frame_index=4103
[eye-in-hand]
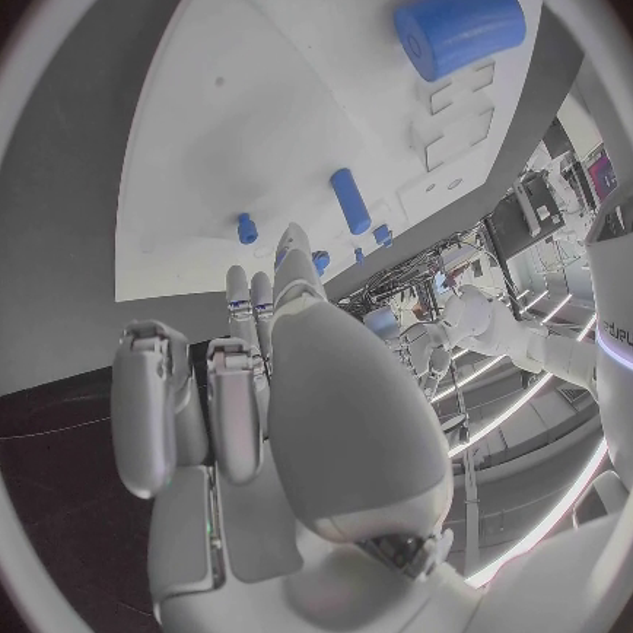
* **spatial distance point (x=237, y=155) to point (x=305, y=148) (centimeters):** 4
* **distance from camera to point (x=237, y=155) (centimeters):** 9
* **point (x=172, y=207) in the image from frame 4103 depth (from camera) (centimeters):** 10
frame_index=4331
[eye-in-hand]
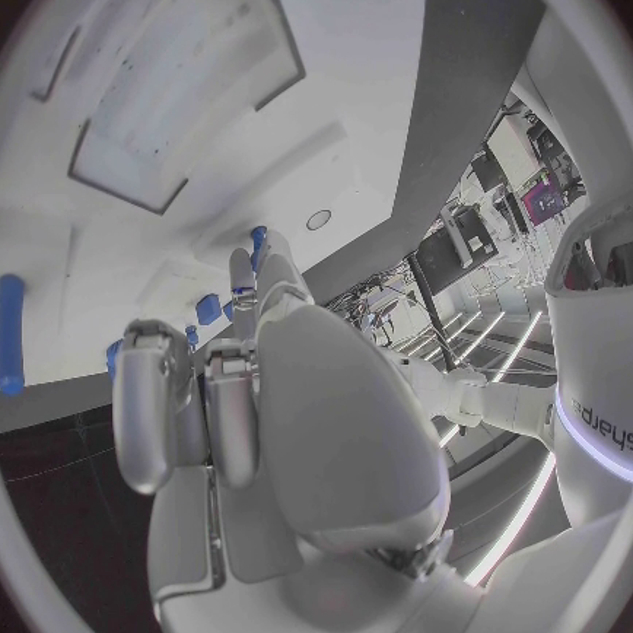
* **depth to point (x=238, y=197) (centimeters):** 10
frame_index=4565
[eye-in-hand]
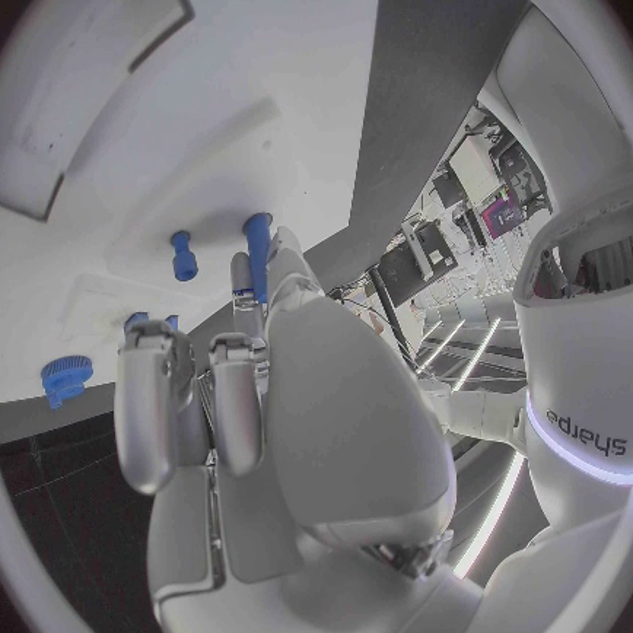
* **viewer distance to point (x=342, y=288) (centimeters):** 62
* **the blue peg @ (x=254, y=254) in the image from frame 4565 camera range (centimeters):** 12
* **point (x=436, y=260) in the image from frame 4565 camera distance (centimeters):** 118
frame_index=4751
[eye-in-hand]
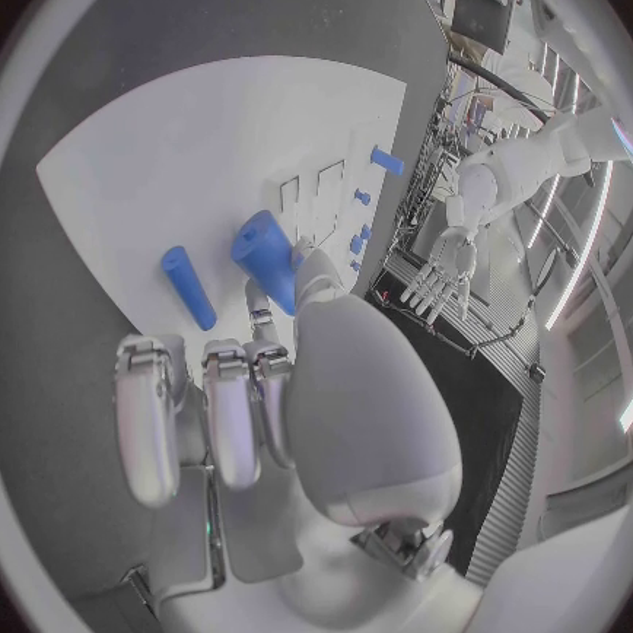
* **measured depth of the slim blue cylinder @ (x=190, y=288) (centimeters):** 10
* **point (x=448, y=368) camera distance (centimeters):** 105
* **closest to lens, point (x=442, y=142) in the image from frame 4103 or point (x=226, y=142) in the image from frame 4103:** point (x=226, y=142) in the image from frame 4103
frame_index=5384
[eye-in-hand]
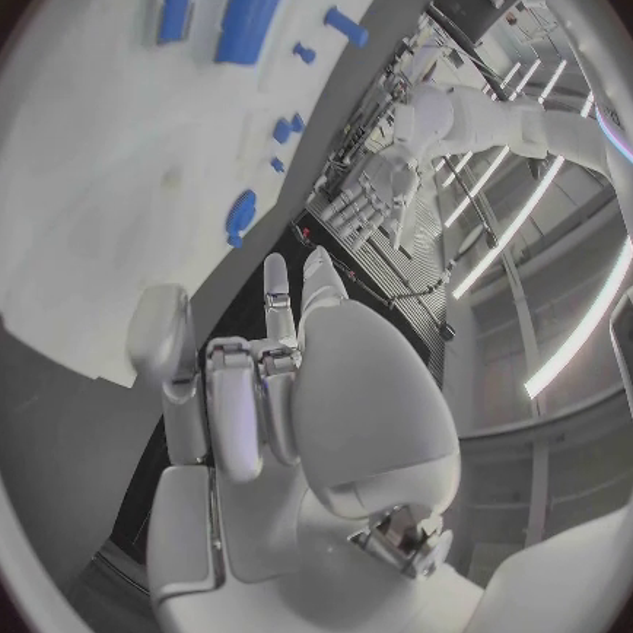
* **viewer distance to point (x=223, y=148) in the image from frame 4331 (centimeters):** 7
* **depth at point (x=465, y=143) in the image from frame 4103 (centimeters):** 12
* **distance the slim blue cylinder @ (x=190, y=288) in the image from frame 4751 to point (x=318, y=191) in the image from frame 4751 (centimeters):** 14
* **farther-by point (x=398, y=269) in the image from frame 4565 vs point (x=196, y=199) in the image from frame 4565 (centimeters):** 115
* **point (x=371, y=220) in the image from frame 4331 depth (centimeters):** 22
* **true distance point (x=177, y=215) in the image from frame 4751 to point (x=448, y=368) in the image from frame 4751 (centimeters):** 135
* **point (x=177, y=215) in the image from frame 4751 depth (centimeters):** 8
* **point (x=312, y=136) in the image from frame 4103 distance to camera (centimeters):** 10
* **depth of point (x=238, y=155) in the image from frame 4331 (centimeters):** 7
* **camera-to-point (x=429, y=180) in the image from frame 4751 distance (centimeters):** 61
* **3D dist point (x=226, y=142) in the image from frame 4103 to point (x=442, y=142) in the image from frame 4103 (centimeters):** 16
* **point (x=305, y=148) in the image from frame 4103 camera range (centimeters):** 11
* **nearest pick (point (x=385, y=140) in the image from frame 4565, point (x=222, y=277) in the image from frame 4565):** point (x=385, y=140) in the image from frame 4565
